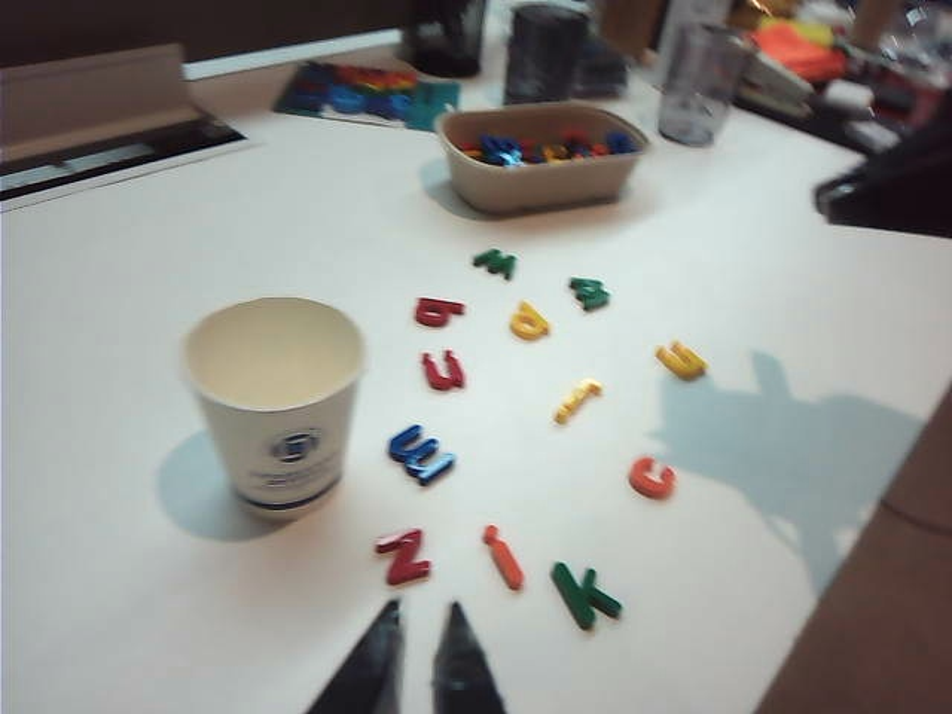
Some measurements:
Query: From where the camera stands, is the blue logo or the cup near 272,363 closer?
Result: The blue logo
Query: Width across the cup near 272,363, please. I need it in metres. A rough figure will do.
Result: Around 0.07 m
